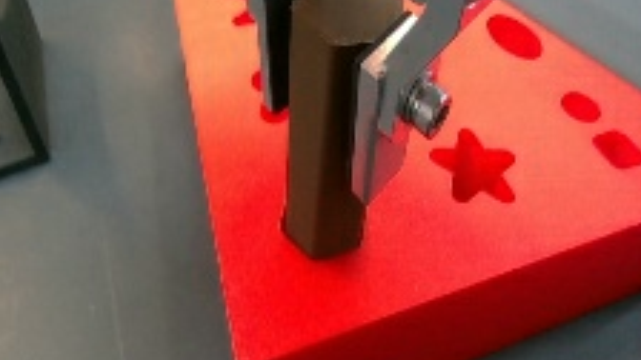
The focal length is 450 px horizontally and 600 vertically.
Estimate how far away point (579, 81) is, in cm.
22.7
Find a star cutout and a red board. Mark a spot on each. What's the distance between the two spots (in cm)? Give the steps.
Star cutout: pixel (473, 167), depth ≈ 20.1 cm
Red board: pixel (550, 192), depth ≈ 18.5 cm
Gap across the image ≈ 2.8 cm
Depth gap = 20.1 − 18.5 = 1.6 cm
Straight-line distance = √(gap across the image² + depth gap²) = √(2.8² + 1.6²) = 3.2 cm
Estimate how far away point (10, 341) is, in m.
0.208
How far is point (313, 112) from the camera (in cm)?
13.1
